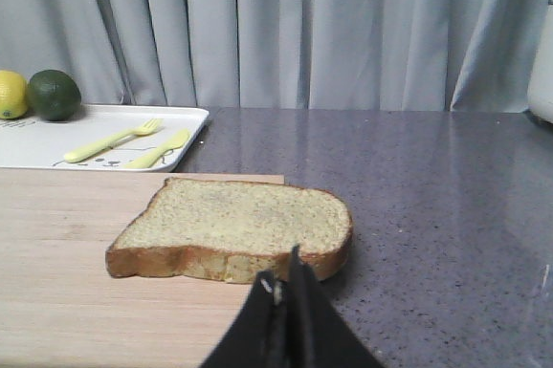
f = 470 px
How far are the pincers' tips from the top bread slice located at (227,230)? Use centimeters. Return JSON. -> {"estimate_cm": 18.2}
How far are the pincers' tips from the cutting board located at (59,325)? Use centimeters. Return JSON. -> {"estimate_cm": 17.0}
